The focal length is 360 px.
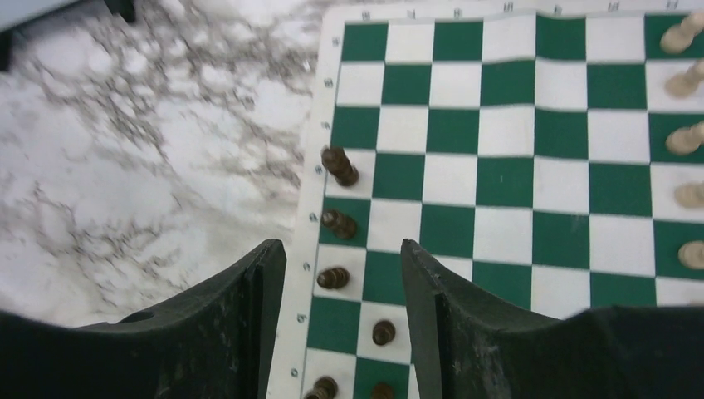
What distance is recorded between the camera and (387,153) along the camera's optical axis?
274 mm

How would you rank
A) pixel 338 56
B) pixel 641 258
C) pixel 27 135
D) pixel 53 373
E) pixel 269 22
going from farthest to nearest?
pixel 27 135, pixel 269 22, pixel 338 56, pixel 641 258, pixel 53 373

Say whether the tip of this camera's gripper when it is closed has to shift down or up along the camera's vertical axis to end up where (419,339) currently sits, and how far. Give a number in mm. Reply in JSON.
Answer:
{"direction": "down", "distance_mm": 21}

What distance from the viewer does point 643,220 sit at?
23.1 centimetres

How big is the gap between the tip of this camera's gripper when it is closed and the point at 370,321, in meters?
0.12

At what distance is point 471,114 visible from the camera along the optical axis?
0.874 feet

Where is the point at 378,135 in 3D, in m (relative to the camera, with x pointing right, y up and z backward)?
(0.019, 0.051, -0.278)

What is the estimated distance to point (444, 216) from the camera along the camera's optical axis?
10.09 inches

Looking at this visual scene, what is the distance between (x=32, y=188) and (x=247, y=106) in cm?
22.6

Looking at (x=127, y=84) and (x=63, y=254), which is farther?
(x=127, y=84)

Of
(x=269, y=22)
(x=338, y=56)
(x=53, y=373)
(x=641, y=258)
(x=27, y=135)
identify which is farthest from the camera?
(x=27, y=135)

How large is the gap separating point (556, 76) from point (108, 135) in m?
0.38

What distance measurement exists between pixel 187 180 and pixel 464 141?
0.23 meters

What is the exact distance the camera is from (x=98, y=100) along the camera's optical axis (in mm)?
342

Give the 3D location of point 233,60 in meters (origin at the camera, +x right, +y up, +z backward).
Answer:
(-0.107, 0.126, -0.320)

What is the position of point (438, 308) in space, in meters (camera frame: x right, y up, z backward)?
(0.019, -0.024, -0.080)

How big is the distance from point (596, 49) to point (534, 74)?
0.05m

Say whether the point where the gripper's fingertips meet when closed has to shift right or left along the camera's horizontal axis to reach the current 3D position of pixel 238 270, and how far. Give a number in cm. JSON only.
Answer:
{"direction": "left", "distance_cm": 2.9}

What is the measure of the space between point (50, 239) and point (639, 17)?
0.51 meters

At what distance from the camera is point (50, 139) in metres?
0.34

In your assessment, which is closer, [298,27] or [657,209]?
[657,209]

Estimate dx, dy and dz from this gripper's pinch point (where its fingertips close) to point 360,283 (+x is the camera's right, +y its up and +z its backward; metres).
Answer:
(0.010, -0.040, -0.110)

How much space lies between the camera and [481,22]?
0.915ft

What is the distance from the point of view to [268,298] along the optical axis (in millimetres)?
119

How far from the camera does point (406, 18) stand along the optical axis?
11.53 inches

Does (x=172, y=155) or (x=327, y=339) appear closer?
(x=327, y=339)

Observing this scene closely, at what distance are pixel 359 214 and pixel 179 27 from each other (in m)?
0.25
